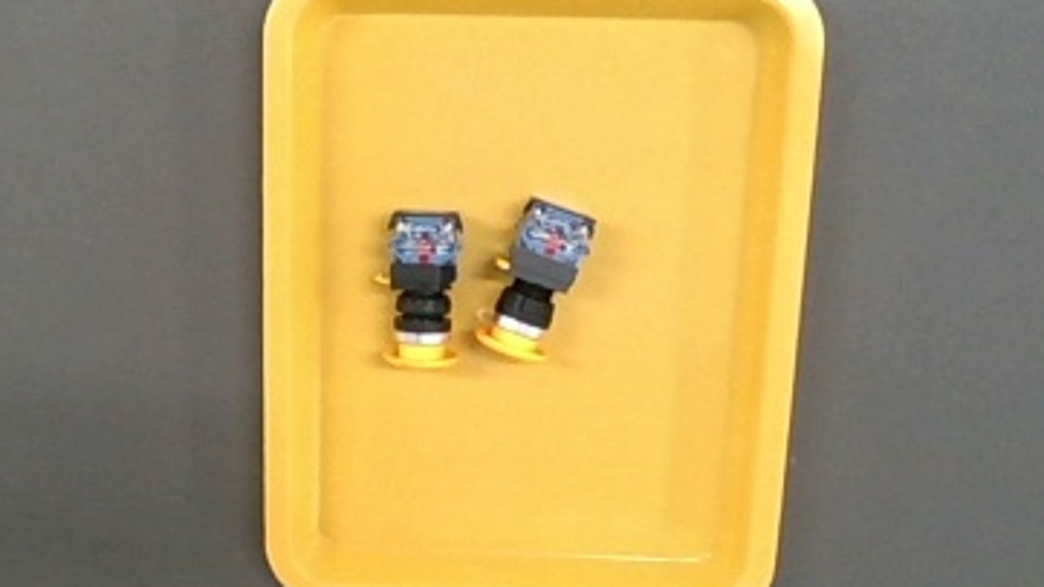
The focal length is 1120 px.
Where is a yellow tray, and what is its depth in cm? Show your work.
Position in the image: (331, 481)
Endpoints: (264, 284), (802, 301)
Apparent size = √((802 - 264)² + (301 - 284)²) = 538 px
Real size ≈ 26.6 cm
Distance from the camera = focal length · real size / apparent size = 1120 · 26.6 / 538 = 55.4 cm
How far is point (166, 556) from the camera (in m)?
0.632
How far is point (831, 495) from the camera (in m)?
0.590
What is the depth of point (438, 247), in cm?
54.9
